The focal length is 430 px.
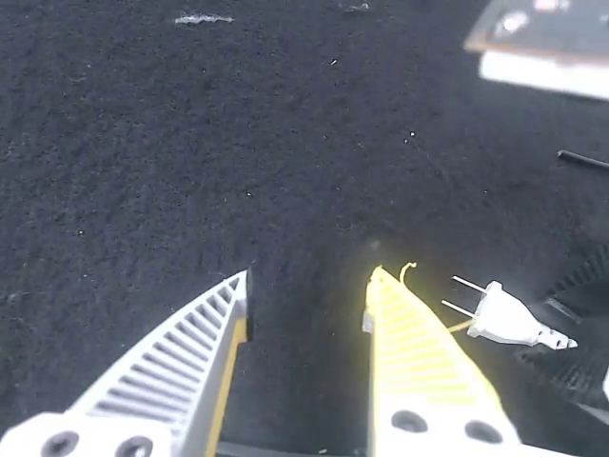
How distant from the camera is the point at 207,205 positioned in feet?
0.630

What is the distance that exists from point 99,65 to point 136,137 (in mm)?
53

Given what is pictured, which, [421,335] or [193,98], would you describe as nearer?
[421,335]

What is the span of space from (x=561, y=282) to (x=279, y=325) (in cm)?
12.4

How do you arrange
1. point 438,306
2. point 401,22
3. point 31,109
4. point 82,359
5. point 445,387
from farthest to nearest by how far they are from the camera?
point 401,22, point 31,109, point 438,306, point 82,359, point 445,387

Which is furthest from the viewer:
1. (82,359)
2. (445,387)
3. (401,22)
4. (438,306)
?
(401,22)

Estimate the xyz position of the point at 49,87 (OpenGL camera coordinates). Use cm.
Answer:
(-12.0, 6.6, -21.5)

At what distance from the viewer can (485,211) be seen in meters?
0.206

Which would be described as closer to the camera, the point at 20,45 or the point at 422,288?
the point at 422,288

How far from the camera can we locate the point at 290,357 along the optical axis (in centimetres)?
16.5

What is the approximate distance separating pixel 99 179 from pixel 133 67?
7.2 centimetres

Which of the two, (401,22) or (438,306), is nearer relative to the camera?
(438,306)

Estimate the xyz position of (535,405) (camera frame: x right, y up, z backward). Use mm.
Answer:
(92, -70, -165)

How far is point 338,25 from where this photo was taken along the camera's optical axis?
0.863ft

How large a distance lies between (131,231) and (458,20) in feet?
0.777

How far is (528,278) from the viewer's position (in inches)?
7.51

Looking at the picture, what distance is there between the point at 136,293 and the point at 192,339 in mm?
81

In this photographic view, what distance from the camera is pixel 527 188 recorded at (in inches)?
8.48

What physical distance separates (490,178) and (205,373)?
181mm

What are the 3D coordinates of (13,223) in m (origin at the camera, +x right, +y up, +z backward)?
(-0.114, -0.001, -0.177)

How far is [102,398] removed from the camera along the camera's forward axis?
0.080m

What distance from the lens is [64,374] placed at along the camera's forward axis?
15.3cm

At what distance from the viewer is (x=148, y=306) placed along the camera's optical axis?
0.168 meters
